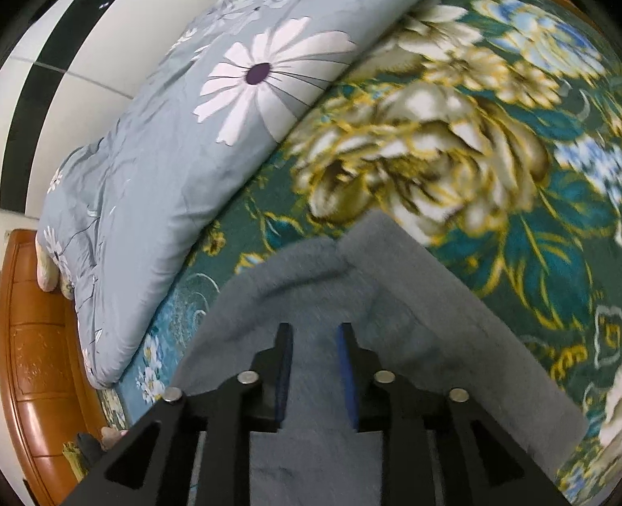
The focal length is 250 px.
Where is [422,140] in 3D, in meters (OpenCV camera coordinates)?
(0.097, -0.099, 0.183)

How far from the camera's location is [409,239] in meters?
0.16

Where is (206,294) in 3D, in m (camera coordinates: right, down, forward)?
(-0.137, 0.053, 0.299)

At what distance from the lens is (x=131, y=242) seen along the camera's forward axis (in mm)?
369

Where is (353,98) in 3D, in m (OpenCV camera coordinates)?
(0.045, -0.167, 0.225)

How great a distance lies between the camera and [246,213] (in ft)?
0.91

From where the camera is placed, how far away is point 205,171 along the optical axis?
0.871 ft

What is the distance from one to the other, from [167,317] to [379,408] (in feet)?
1.28

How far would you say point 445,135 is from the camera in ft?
0.57

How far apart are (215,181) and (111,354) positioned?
0.51 meters

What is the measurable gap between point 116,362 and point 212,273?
0.44 meters

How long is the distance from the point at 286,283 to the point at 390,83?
22.8cm

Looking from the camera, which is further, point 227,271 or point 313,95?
point 227,271

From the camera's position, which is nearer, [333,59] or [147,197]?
[333,59]

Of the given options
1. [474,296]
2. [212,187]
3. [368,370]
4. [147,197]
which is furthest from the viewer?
[147,197]

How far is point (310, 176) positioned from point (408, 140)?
10.1 cm

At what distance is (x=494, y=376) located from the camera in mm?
110

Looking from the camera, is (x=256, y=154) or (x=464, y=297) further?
(x=256, y=154)

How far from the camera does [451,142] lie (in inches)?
6.66

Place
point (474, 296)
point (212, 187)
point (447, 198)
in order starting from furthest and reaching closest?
point (212, 187) → point (447, 198) → point (474, 296)

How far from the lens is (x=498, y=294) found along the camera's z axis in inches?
5.41

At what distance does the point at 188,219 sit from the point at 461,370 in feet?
1.06

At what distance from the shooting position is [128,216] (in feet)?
1.31
